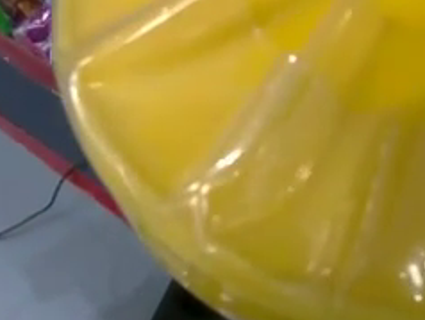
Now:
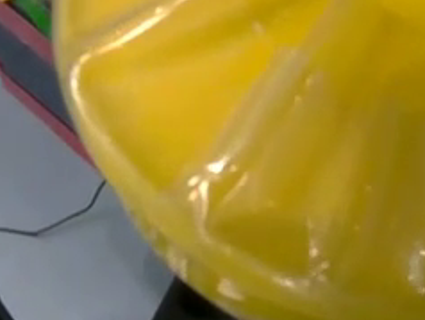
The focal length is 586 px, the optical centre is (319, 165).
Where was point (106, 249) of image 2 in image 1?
[66, 245]
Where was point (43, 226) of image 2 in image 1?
[3, 228]
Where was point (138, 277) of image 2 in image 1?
[98, 269]
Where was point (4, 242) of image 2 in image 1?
out of view
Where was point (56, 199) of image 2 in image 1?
[14, 202]
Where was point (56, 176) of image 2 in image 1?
[14, 181]
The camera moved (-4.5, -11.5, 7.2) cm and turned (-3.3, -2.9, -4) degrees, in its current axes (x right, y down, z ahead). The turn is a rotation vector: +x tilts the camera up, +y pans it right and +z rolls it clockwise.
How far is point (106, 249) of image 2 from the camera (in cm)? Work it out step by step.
In image 1: (66, 245)
Lens distortion: small
Corrected for the turn = (66, 245) rotated by (3.3, 2.9, 4) degrees = (98, 193)
Shift in y = 193 - 249 = -56 px
Pixels from centre = 193 - 165 = 28 px
Depth = (focal length * move down - pixels from centre * move ahead) / shift = (586 * (-11.5) - 28 * 7.2) / (-56) = (-6739 - 201.6) / (-56) = -6940.6 / (-56) = 123.9 cm
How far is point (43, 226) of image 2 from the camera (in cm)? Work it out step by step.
In image 1: (3, 228)
Lens distortion: small
Corrected for the turn = (3, 228) rotated by (3.3, 2.9, 4) degrees = (39, 172)
Shift in y = 172 - 226 = -54 px
Pixels from centre = 172 - 165 = 7 px
Depth = (focal length * move down - pixels from centre * move ahead) / shift = (586 * (-11.5) - 7 * 7.2) / (-54) = (-6739 - 50.4) / (-54) = -6789.4 / (-54) = 125.7 cm
